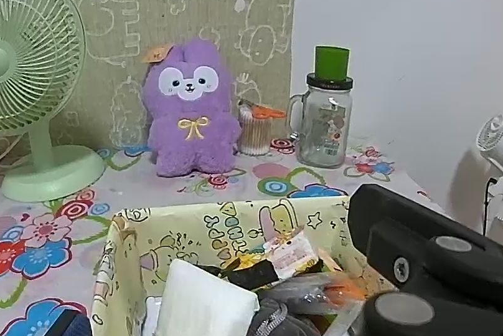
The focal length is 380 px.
is the purple plush toy more than 0.2 meters across
True or false?
false
Which way, closer to the camera or farther from it, must the purple plush toy be carried to arrive at the green desk fan?
closer
From the green lid, which vertical direction in the image leads to the purple plush toy? Say up or down.
down
Against the green lid, is the purple plush toy positioned right or left in this shot?
left
With the green desk fan as the goal, is the required motion of the purple plush toy to the left or to the right in the image?
left
